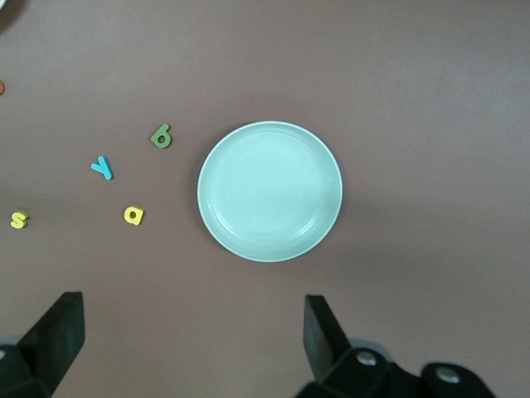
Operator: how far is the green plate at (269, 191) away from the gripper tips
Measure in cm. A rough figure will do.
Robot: 38
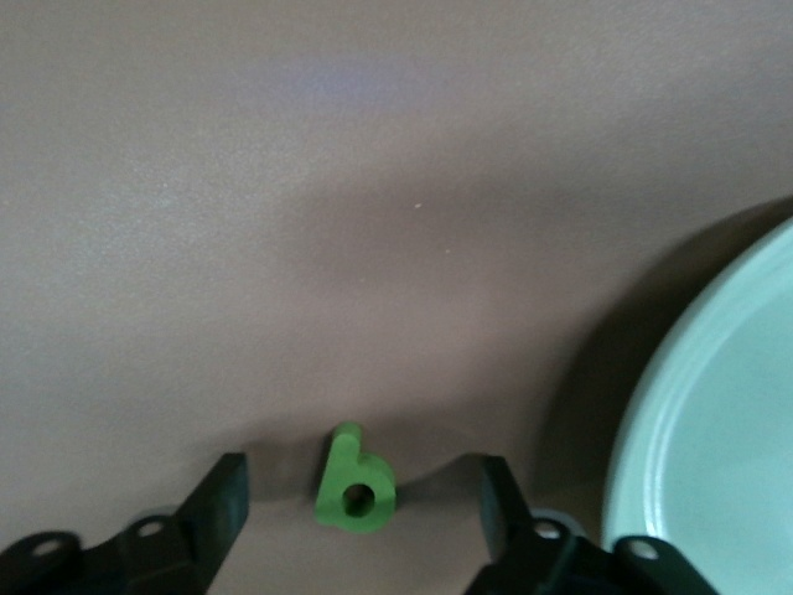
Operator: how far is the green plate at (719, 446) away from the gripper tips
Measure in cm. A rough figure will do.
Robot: 11
